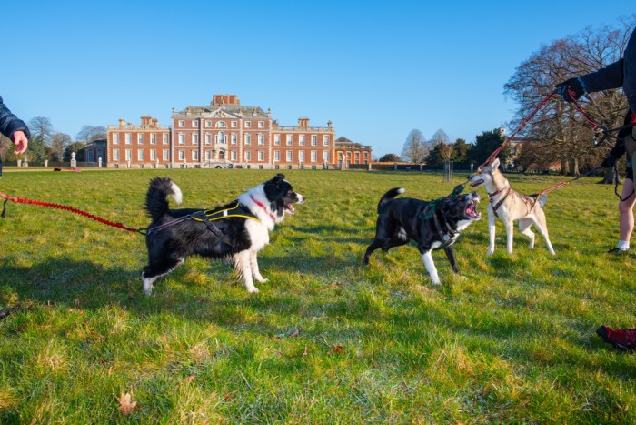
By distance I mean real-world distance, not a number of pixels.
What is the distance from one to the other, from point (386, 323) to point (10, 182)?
2398cm

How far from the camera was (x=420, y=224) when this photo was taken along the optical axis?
5.61m

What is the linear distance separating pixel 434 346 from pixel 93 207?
12009 mm

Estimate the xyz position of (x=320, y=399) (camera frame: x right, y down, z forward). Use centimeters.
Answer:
(1, 112, 233)

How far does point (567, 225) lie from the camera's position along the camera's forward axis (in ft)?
34.1

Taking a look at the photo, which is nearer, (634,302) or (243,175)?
(634,302)

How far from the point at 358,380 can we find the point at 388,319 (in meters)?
1.25

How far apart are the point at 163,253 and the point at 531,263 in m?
5.31

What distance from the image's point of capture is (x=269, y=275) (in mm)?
5418

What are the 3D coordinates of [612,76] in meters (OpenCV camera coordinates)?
(3.01, -1.38, 3.97)

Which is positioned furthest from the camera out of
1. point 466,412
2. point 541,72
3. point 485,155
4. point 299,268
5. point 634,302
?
point 485,155

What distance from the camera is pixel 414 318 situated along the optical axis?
3.71 metres

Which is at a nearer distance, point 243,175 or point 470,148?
point 243,175

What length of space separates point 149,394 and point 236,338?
2.92ft

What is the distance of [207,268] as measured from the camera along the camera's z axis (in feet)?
19.0

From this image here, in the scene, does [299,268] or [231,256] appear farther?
[299,268]

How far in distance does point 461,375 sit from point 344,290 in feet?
7.44

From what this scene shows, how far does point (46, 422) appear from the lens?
2.01 metres

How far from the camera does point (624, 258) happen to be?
260 inches

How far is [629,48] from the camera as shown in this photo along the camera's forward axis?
113 inches

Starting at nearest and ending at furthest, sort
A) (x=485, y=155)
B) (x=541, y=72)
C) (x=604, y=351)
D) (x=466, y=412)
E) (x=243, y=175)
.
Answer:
(x=466, y=412)
(x=604, y=351)
(x=541, y=72)
(x=243, y=175)
(x=485, y=155)

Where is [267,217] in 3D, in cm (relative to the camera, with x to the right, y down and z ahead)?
(-69, 7, 531)

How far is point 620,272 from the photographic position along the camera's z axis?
18.6ft
